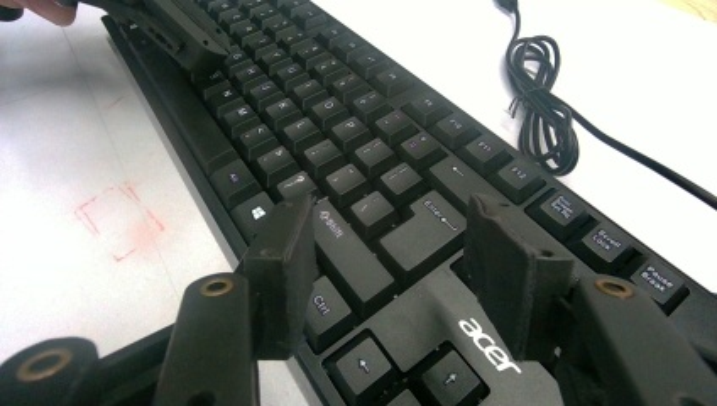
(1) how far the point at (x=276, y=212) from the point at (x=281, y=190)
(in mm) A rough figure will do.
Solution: 66 mm.
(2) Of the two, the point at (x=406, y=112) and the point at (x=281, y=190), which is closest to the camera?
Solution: The point at (x=281, y=190).
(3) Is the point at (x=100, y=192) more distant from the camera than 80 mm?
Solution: Yes.
